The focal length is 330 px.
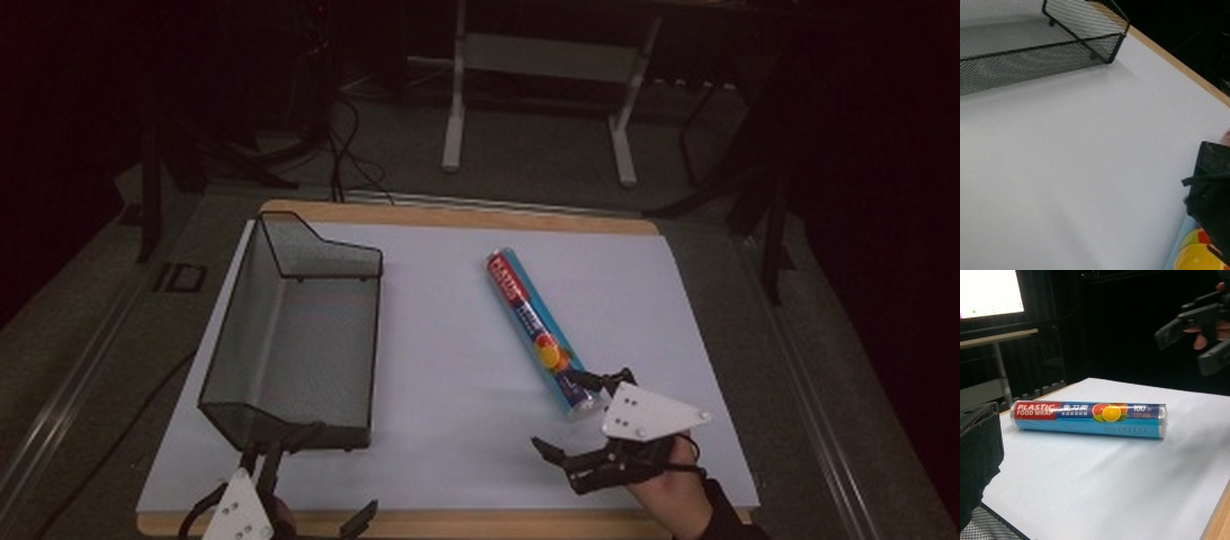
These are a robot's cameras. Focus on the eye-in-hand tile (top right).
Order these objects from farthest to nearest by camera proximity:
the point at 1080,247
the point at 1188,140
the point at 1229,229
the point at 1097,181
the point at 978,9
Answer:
the point at 978,9 > the point at 1188,140 > the point at 1097,181 > the point at 1080,247 > the point at 1229,229

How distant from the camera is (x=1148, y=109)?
457 millimetres

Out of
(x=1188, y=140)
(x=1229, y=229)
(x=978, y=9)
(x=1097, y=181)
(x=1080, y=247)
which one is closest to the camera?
(x=1229, y=229)

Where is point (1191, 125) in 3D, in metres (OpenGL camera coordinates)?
(0.120, 0.012, -0.464)

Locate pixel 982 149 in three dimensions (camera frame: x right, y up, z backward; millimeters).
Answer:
(-110, -14, -310)

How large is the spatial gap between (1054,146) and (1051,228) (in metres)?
0.099

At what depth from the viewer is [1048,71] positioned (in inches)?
16.54

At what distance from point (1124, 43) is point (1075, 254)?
405 mm

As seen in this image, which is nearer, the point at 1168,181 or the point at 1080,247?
the point at 1080,247

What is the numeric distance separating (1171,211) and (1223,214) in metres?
0.264

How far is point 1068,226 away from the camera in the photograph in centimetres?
28.4

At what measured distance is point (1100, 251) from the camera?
279 mm

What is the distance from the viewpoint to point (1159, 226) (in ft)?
1.054

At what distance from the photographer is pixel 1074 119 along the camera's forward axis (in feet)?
1.286

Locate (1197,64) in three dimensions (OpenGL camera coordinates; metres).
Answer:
(0.529, 0.377, -1.935)

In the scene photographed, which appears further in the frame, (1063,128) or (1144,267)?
(1063,128)

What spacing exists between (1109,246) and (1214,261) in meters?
0.081

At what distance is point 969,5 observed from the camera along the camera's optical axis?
0.510 m

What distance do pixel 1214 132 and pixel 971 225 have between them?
1.111 ft

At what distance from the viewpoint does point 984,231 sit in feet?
0.823

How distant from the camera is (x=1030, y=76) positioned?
1.328ft

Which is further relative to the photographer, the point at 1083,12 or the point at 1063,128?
the point at 1083,12

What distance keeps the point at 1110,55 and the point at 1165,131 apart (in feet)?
0.437
